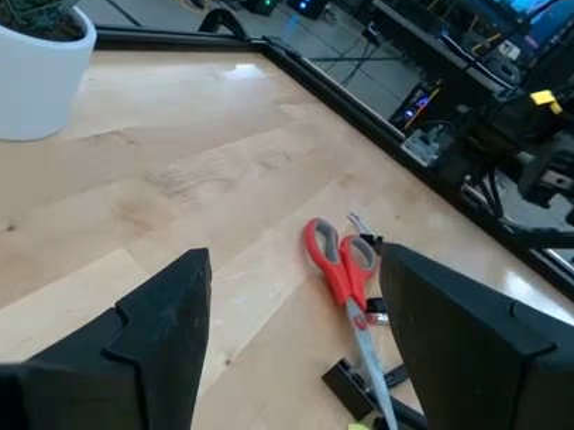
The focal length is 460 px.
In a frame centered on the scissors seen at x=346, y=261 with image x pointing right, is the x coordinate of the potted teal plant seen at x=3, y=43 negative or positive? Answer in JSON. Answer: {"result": "negative"}
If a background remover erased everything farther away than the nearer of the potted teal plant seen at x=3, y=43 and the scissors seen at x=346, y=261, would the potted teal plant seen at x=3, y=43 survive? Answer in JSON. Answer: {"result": "yes"}
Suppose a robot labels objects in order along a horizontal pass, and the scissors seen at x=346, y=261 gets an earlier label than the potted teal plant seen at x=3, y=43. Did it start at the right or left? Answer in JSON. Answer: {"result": "right"}
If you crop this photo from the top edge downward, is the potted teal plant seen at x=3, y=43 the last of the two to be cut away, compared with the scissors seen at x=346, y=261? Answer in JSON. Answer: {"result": "no"}
